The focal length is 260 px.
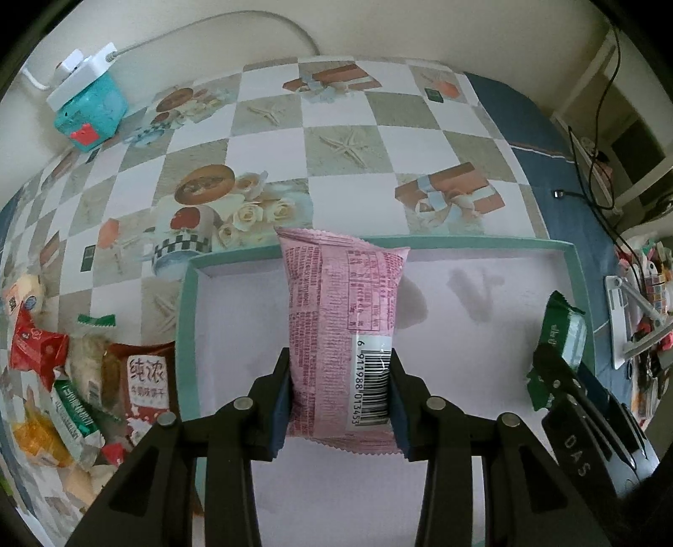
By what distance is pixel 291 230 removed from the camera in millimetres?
110

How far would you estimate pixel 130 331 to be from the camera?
0.143m

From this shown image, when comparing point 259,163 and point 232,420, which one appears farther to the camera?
point 259,163

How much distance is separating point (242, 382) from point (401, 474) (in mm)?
116

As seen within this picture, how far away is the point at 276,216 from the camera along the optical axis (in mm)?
168

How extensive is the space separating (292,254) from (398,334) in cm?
8.5

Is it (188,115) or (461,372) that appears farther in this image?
(188,115)

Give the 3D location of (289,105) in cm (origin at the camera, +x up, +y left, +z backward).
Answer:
(17.5, 4.4, -19.9)

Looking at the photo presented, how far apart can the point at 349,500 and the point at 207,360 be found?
127 mm

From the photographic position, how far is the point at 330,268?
9.9 centimetres

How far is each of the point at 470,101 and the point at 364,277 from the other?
11.70 inches

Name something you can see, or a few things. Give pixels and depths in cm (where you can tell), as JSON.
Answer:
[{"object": "pink snack packet", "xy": [336, 303], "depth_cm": 9.5}, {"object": "white plug adapter", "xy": [72, 61]}, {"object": "green packet", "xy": [562, 336]}]

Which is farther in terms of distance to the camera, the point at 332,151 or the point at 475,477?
the point at 332,151

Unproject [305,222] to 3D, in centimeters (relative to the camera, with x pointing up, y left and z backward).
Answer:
(4.4, 2.0, -16.7)

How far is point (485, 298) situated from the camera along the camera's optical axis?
0.161m

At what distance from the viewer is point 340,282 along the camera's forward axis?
97mm

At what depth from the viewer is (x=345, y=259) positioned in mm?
101

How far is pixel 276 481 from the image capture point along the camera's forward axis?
12.5 centimetres
